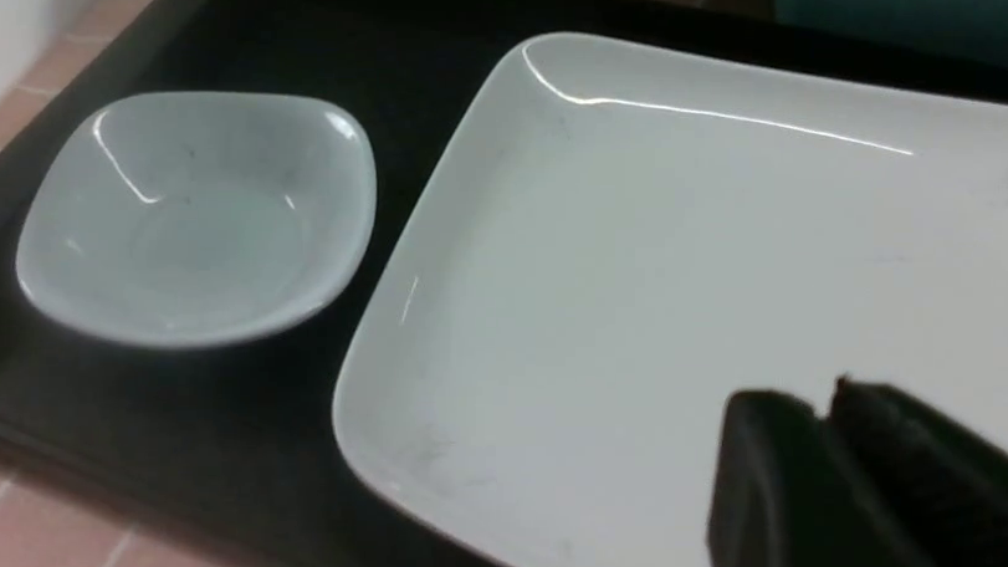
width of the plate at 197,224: 126 millimeters
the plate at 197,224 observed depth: 444 millimeters
